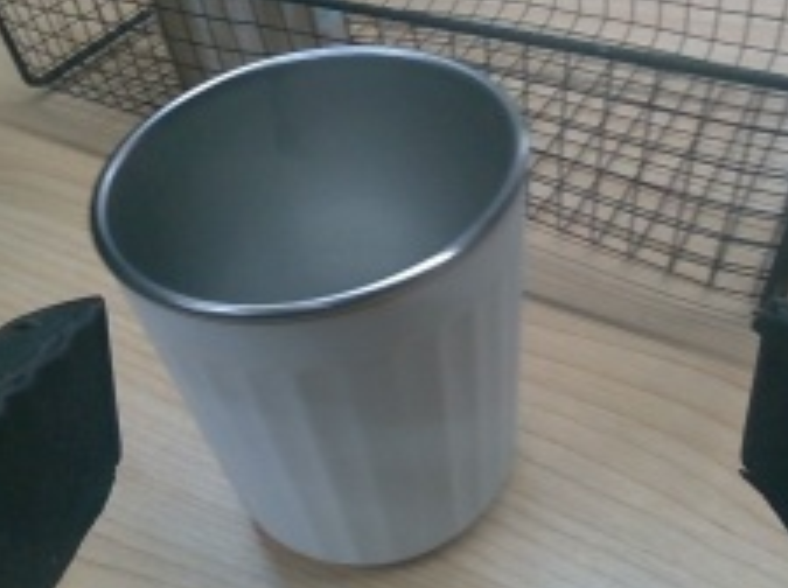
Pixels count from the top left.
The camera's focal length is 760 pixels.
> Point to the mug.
(323, 306)
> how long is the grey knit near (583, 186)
This photo doesn't show any grey knit.
